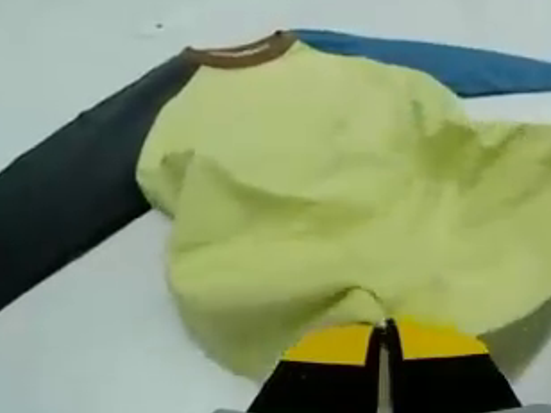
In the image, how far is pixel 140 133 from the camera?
30.8 centimetres

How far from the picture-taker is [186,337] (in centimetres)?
20.4

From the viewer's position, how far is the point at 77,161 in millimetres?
285

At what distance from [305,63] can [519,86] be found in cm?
27.3

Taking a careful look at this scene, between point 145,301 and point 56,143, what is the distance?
0.588 feet

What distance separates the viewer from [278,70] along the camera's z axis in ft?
1.226

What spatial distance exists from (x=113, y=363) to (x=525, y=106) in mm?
468

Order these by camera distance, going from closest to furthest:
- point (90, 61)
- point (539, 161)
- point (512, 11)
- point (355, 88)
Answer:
point (539, 161) < point (355, 88) < point (90, 61) < point (512, 11)

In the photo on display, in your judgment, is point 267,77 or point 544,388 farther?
point 267,77

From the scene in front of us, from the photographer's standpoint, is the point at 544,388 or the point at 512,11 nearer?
the point at 544,388

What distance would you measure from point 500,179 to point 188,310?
0.665ft

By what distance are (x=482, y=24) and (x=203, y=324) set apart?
649mm

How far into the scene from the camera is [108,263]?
0.232m

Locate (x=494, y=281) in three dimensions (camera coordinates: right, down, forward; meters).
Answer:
(0.105, 0.041, 0.163)

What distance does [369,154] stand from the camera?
269mm

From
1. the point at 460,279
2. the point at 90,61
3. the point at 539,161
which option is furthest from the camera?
the point at 90,61

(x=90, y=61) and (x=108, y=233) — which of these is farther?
(x=90, y=61)

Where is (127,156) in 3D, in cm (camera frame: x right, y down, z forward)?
(-12.1, -3.5, 29.0)

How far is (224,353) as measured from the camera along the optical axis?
0.629 ft

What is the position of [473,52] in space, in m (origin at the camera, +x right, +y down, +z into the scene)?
(0.268, -0.212, 0.441)

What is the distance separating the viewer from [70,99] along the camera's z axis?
34.6cm

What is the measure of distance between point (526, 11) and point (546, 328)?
79.1 centimetres

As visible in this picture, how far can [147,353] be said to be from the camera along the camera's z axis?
0.196 meters
